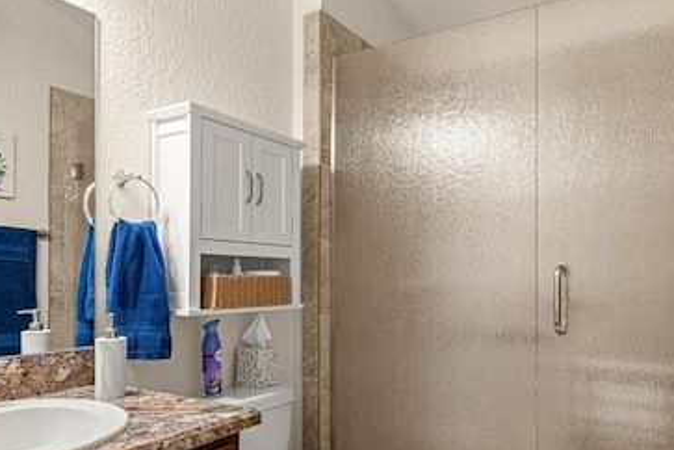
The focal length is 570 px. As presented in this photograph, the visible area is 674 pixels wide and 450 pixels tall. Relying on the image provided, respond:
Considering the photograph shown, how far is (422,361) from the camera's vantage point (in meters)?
2.04

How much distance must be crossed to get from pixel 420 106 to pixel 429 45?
22 cm

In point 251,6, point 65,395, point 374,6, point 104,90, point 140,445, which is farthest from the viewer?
point 374,6

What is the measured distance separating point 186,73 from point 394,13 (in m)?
1.38

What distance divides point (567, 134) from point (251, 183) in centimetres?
102

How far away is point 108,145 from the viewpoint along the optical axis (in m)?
1.59

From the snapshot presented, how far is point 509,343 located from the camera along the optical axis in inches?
73.3

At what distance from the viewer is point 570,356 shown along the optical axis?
174 cm

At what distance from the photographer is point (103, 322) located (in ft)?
5.00

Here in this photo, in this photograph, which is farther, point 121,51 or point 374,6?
point 374,6

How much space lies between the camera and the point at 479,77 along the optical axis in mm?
2009

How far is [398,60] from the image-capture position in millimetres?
2211

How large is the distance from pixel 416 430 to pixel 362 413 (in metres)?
0.23

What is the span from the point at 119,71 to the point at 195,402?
0.94 metres

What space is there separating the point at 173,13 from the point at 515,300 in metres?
1.40

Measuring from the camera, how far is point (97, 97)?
157 cm

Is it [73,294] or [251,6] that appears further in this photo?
[251,6]

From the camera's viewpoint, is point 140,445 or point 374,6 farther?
point 374,6

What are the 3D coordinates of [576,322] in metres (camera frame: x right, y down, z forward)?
(0.75, 0.31, 1.73)

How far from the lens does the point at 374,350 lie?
216cm

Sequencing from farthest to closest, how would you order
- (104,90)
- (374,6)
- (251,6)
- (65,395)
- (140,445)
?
(374,6) > (251,6) > (104,90) > (65,395) > (140,445)

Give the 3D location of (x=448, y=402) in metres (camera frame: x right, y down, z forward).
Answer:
(0.40, 0.63, 1.97)

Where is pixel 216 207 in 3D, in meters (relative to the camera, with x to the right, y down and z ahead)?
(-0.35, -0.05, 1.71)
